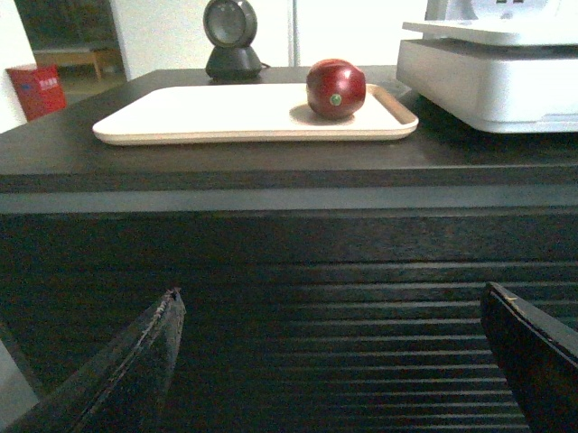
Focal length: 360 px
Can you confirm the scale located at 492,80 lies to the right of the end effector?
Yes.
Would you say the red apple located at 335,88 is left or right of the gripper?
right
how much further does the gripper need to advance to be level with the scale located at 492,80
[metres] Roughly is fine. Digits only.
0.22
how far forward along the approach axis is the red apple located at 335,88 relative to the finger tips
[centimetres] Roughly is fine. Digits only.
29
